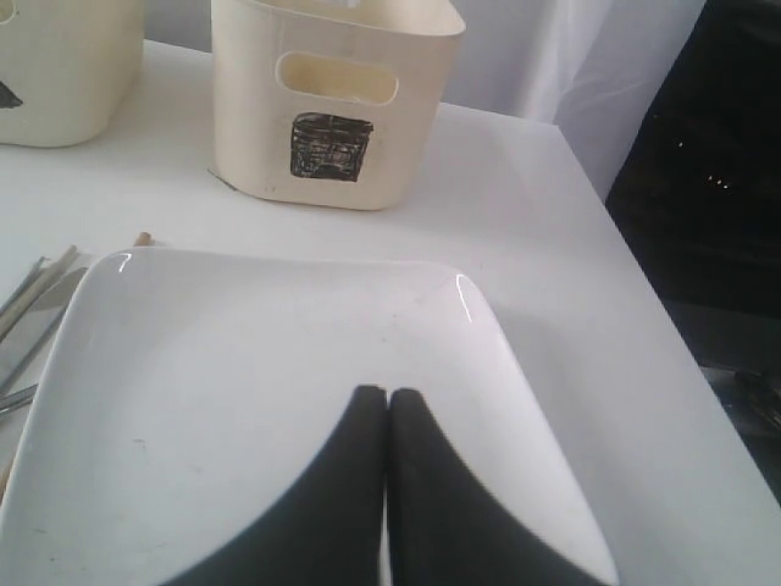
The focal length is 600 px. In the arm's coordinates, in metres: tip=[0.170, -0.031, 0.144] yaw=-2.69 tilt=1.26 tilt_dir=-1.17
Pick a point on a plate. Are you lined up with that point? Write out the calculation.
Plate: at (270, 368)
Spot straight below the gripper: below the image
Error right in the image: about -0.039 m
Error up in the image: about 0.159 m
Image right, in the arm's axes = (cos(yaw), sin(yaw)) = (cos(-2.69), sin(-2.69)) = (-0.900, -0.436)
Image up, in the arm's axes = (-sin(yaw), cos(yaw)) = (0.436, -0.900)
Move = error right * image right + error up * image up = -0.039 * (-0.900, -0.436) + 0.159 * (0.436, -0.900) = (0.104, -0.126) m
Goal = tip + move = (0.170, -0.031) + (0.104, -0.126) = (0.274, -0.157) m
Length of the move = sqrt(0.104^2 + (-0.126)^2) = 0.163 m
Lined up (within 0.02 m)? 0.163 >= 0.02, so no
